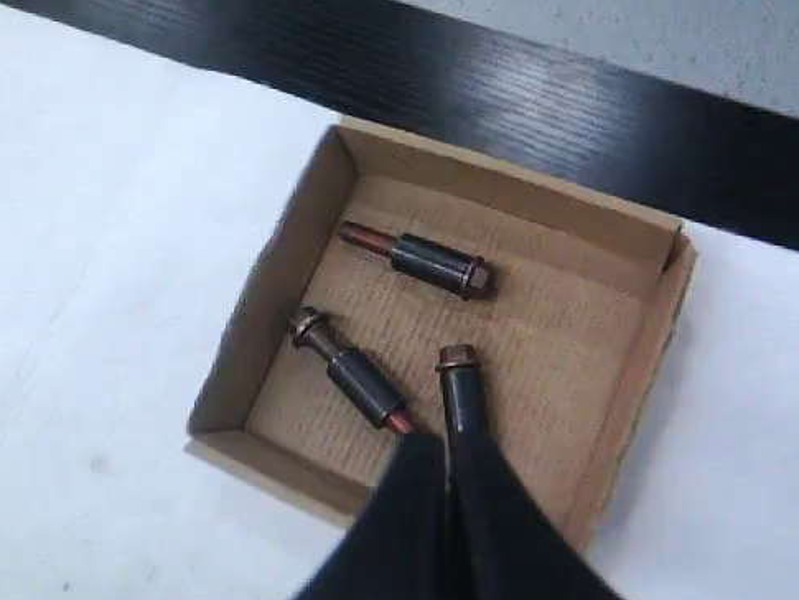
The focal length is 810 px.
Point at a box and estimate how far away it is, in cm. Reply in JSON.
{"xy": [574, 327], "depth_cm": 36.2}
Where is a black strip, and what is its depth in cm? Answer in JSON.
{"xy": [702, 157], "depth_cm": 37.8}
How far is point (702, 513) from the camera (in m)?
0.335
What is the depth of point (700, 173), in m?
0.376
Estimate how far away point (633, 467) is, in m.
0.344
